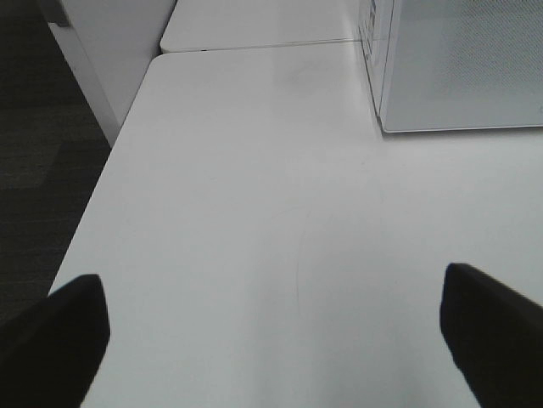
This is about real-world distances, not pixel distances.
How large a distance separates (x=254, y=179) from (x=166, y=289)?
165 millimetres

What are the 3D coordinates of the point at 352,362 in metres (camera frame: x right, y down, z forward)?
(0.068, 0.146, 0.348)

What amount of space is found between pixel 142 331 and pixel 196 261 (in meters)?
0.083

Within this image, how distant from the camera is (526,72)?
1.488 feet

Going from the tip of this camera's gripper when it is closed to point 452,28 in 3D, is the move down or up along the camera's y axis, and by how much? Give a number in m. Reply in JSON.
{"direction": "up", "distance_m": 0.187}

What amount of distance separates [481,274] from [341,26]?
69.9cm

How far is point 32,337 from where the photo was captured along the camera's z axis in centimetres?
8.6

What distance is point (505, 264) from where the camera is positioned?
39.8cm

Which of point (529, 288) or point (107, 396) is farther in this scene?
point (529, 288)

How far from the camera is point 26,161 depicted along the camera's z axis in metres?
1.681

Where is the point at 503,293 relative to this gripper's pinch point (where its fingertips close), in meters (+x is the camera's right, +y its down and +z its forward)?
(0.055, -0.006, -0.022)

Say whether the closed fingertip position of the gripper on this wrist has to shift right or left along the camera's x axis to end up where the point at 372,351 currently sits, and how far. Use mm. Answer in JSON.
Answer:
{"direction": "right", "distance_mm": 86}

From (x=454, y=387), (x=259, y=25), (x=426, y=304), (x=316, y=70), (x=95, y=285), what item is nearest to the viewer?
(x=95, y=285)

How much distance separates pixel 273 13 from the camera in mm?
792

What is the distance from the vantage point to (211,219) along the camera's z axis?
46.8 cm

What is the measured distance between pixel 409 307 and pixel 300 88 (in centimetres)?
36.1

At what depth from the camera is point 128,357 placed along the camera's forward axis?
1.214 ft

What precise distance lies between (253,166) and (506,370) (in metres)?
0.440

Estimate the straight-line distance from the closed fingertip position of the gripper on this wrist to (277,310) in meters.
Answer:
0.278

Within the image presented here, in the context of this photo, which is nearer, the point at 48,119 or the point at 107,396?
the point at 107,396

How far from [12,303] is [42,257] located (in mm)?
163

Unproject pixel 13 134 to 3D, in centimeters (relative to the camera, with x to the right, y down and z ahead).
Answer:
(-109.8, -21.8, 181.5)

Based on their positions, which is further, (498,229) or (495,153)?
(495,153)

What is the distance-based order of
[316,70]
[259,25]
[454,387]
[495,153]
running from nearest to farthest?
1. [454,387]
2. [495,153]
3. [316,70]
4. [259,25]

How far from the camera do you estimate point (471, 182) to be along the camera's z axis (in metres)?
0.470

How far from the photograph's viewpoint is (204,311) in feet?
1.288

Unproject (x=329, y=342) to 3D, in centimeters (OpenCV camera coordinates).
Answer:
(5.1, 13.5, 36.1)
